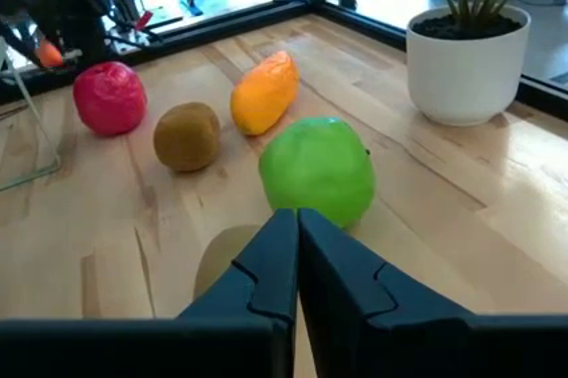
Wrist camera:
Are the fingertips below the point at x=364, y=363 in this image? no
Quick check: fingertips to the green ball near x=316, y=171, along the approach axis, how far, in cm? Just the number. 14.8
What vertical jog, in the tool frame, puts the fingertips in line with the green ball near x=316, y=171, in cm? 4.5 down
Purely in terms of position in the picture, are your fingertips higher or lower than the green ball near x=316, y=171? lower
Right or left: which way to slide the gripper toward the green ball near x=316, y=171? right
